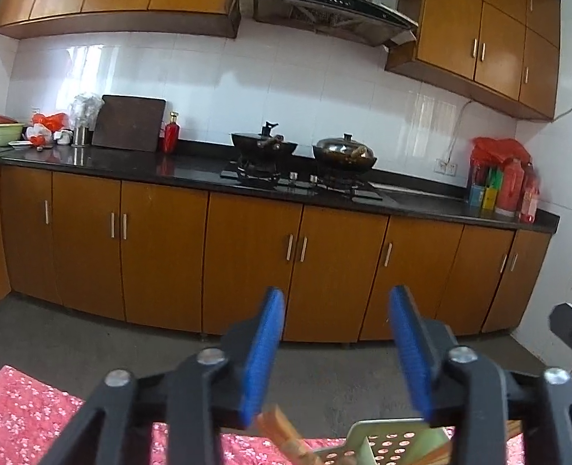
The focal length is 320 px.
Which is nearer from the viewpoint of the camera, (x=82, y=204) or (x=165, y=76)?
(x=82, y=204)

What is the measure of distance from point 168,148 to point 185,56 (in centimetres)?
53.3

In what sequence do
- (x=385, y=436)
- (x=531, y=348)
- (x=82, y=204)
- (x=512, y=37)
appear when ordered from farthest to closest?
(x=531, y=348)
(x=512, y=37)
(x=82, y=204)
(x=385, y=436)

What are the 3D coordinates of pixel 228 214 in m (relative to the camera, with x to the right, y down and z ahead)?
(-0.230, -0.072, 1.282)

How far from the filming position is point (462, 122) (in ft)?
5.961

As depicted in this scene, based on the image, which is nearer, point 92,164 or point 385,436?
point 385,436

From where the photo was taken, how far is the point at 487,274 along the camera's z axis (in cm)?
150.5

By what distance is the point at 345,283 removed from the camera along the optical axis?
143.3cm

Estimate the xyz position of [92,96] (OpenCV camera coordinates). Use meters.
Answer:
(-1.147, -0.743, 1.505)

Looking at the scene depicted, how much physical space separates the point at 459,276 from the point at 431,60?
1127 mm

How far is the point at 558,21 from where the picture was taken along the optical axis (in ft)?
4.118

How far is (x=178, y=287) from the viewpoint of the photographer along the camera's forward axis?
1359mm

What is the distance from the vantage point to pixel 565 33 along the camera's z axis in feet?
4.061

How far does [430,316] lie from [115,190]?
1.626 m

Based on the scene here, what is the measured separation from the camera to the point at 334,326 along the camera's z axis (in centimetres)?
150.3

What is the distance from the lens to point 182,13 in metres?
1.190

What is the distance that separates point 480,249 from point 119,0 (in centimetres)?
222.5
